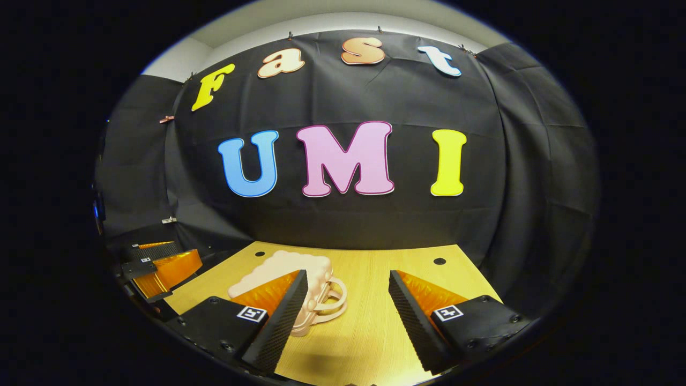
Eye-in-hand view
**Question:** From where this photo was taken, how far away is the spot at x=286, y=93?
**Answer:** 54.4cm

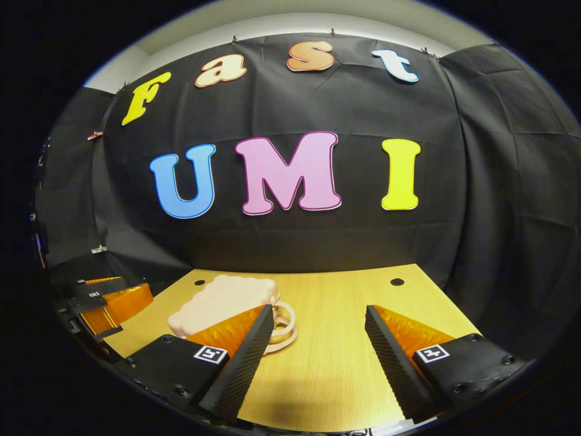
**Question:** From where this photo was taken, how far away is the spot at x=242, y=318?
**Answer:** 12.0cm

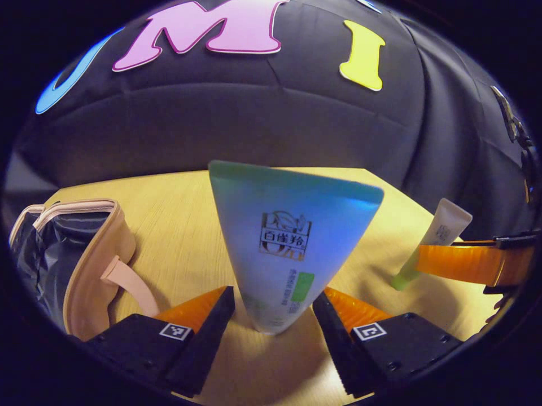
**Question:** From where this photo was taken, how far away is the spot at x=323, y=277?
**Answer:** 6.4cm

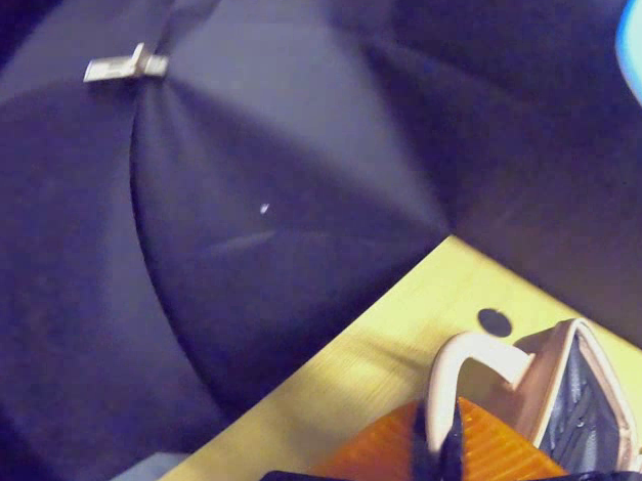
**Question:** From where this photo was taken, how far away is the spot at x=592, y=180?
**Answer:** 27.2cm

